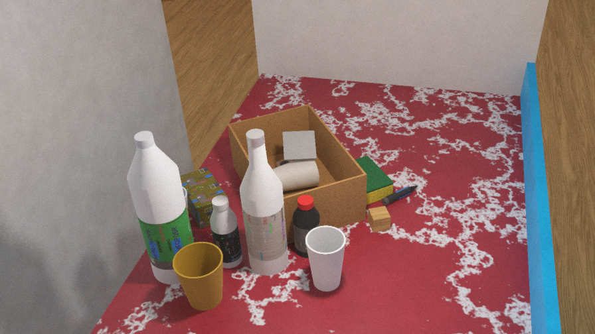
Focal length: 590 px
Query: Say the depth of the box @ [201, 194]. (in meters)
Result: 1.23 m
Query: which one is more distant the spot at pixel [285, 139] or the bottle @ [263, 210]
Result: the spot at pixel [285, 139]
Query: what depth is the cup @ [200, 265] at
(in meters)
Result: 1.08 m
Query: Note to self: check how much farther the spot at pixel [373, 184] is from the camera than the spot at pixel [258, 192]. (in meters)
Result: 0.26 m
Query: Roughly how much farther back than the spot at pixel [334, 276] is the spot at pixel [400, 6]? (in meters)
Result: 0.48 m
Query: What's the distance from my viewpoint to the spot at pixel [335, 177]? (in meters)
Result: 1.34 m
Query: What's the range from the camera to the spot at pixel [84, 321]? (in meters)
Result: 1.56 m
